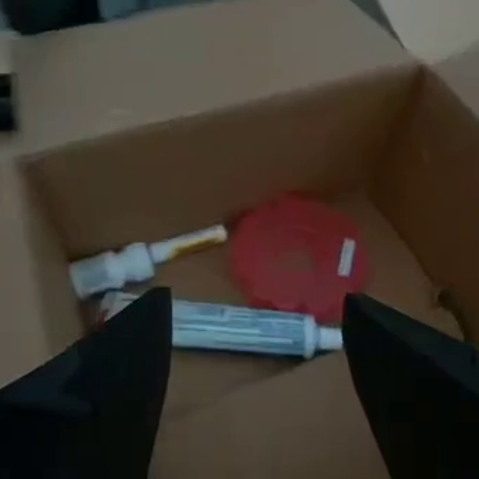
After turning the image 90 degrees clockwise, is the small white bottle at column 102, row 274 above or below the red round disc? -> above
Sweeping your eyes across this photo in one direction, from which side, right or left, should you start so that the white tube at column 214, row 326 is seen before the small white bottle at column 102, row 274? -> right
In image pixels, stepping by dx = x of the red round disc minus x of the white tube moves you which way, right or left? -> right
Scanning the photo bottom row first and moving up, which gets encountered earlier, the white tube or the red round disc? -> the white tube
